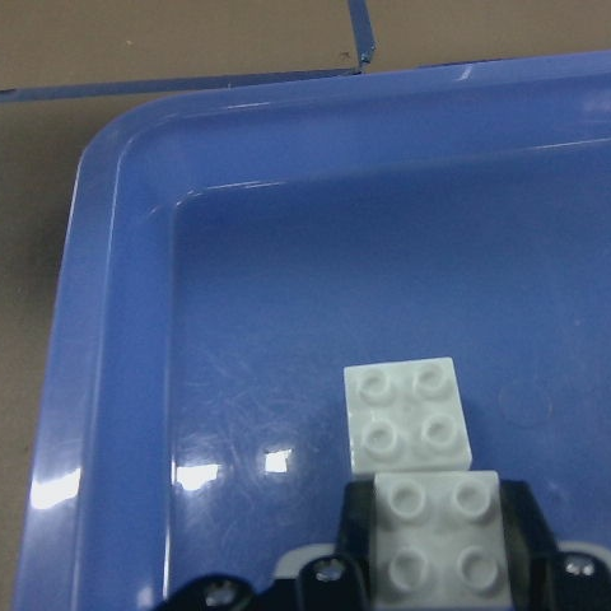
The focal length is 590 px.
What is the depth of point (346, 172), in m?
0.247
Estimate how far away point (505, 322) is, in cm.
20.4
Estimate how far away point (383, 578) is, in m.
0.139
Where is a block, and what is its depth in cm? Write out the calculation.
Pixel: (406, 416)
Opposite edges: (347, 422), (462, 413)
Apparent size = √((462 - 347)² + (422 - 413)²) = 115 px
Physical size ≈ 3.1 cm
Depth = focal length · physical size / apparent size = 590 · 3.1 / 115 = 15.9 cm
